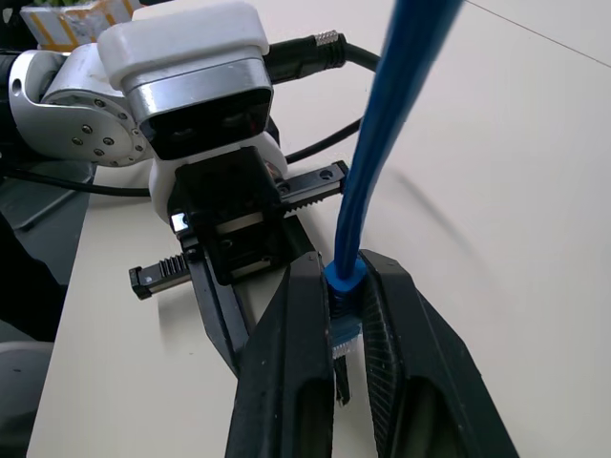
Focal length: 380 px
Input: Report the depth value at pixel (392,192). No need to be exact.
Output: 228 mm
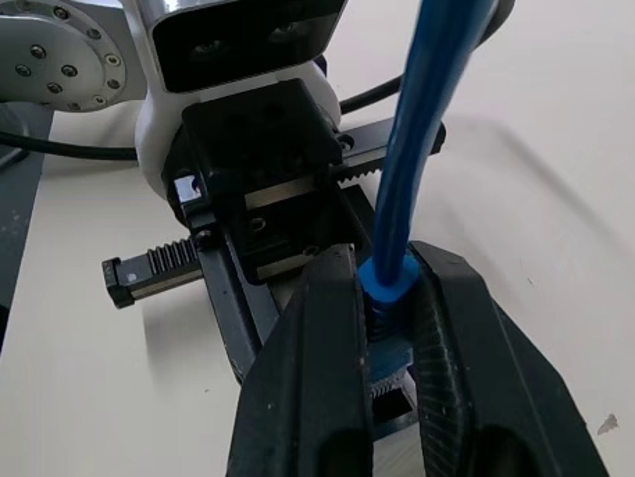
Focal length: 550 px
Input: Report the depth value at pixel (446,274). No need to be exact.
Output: 80 mm
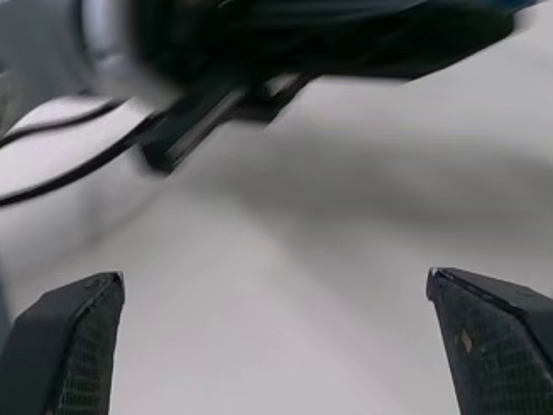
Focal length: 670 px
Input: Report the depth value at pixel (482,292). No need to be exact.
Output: 90 mm
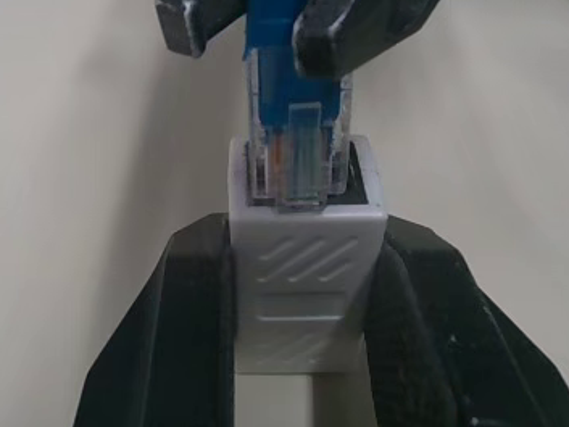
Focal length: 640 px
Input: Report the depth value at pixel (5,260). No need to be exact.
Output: 118 mm
